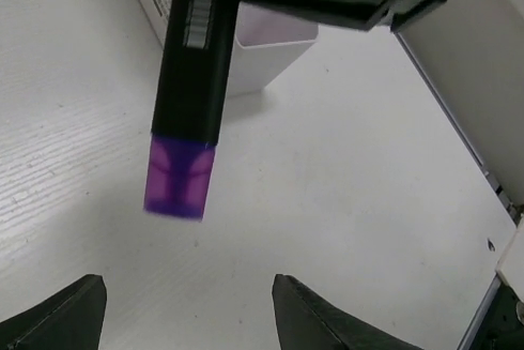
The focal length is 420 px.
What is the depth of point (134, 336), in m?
0.259
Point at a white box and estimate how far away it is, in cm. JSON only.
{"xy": [259, 60], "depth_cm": 30.8}
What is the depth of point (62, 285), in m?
0.247
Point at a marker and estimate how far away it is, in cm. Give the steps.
Location: (199, 39)
Edge pixels: (157, 92), (223, 102)
Apparent size = sqrt((223 - 157)^2 + (102 - 92)^2) = 67 px
True size: about 2.6 cm
Distance from the camera = focal length * true size / apparent size = 420 * 2.6 / 67 = 16.3 cm
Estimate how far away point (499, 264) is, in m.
0.502
